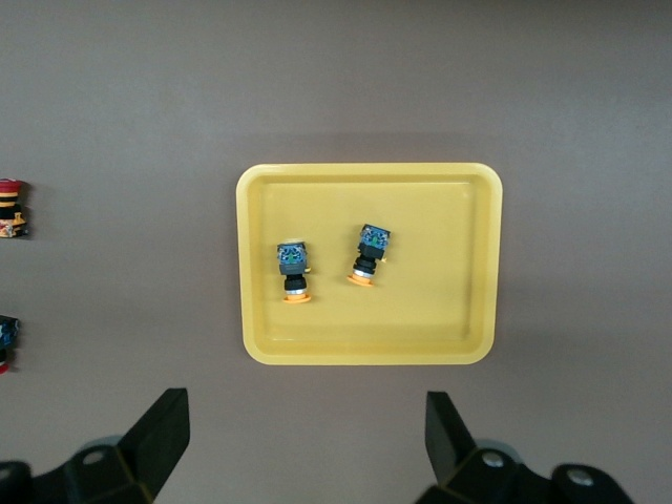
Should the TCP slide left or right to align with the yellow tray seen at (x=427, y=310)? right
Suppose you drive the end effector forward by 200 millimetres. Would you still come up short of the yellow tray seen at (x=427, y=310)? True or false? true
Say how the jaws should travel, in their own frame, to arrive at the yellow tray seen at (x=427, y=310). right 138 millimetres, then down 64 millimetres, then forward 392 millimetres
